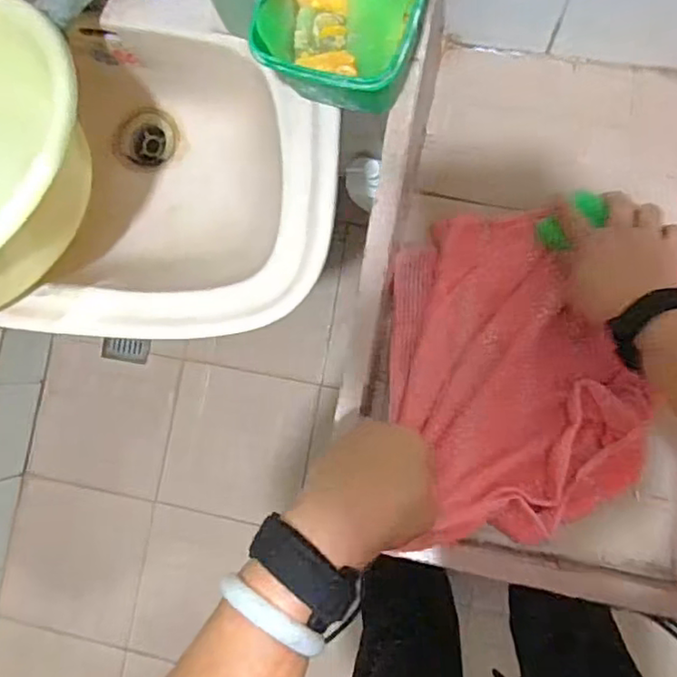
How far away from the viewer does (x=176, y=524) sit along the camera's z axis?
1.299 meters

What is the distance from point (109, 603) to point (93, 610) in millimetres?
34

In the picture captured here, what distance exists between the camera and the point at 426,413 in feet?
1.610

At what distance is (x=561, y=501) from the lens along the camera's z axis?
47.4 cm

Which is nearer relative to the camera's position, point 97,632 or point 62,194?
point 62,194

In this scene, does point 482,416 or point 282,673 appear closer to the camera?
point 282,673

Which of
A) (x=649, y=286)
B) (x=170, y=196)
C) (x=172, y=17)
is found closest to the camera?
(x=649, y=286)

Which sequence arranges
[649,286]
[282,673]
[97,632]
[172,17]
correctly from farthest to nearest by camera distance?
[97,632] > [172,17] > [649,286] > [282,673]

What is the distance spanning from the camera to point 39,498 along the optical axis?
4.404 feet

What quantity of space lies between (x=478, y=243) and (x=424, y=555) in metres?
0.278

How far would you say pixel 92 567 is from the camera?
4.310 ft

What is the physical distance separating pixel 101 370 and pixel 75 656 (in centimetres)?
56.8

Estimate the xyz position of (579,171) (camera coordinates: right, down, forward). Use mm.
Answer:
(243, -168, 610)

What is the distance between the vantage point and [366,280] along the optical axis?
0.499 metres

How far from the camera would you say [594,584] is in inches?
18.28

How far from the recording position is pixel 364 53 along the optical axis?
0.451 m

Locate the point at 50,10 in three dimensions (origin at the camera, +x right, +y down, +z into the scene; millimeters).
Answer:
(-233, -266, 498)

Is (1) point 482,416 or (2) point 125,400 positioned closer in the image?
(1) point 482,416

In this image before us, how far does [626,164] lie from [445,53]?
22.1 centimetres

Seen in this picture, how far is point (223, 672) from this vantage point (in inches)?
12.34

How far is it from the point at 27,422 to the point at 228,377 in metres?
0.438

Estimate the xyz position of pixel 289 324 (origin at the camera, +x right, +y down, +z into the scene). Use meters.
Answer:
(-0.095, -0.029, 1.225)

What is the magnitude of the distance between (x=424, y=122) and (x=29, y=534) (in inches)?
47.29
